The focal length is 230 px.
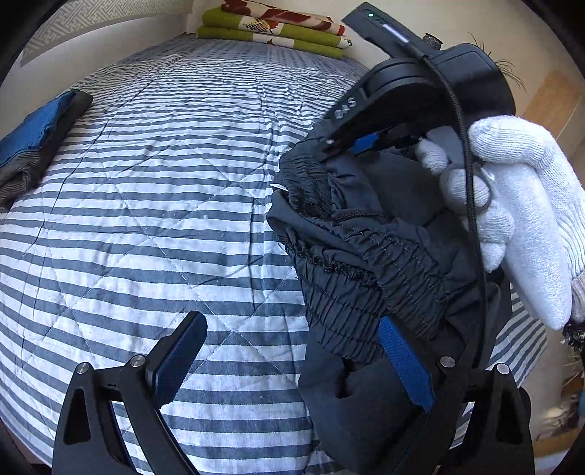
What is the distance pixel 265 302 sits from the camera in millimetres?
184

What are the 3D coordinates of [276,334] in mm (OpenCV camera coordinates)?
(-13, 70, 173)

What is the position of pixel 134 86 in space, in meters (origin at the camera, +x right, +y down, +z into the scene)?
(-0.401, -0.408, 0.348)

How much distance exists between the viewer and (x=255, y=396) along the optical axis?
0.142 metres

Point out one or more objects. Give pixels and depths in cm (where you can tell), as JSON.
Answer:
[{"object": "bed", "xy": [164, 204], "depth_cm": 20.8}, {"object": "white glove", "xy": [519, 204]}]

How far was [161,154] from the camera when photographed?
246mm

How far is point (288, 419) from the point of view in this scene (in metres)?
0.136

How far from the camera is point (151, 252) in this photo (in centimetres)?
17.9

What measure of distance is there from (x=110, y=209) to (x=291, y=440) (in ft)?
0.932

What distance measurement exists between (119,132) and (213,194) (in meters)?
0.243

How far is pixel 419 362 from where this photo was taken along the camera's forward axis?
0.066 m

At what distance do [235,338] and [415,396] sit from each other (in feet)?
0.450

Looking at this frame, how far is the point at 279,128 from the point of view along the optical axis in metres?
0.325

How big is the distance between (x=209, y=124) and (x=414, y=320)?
14.35 inches

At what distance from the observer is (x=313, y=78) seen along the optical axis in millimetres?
566

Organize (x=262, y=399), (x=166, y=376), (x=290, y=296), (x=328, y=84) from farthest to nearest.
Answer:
1. (x=328, y=84)
2. (x=290, y=296)
3. (x=262, y=399)
4. (x=166, y=376)

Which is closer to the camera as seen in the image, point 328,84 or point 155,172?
point 155,172

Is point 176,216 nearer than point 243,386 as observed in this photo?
No
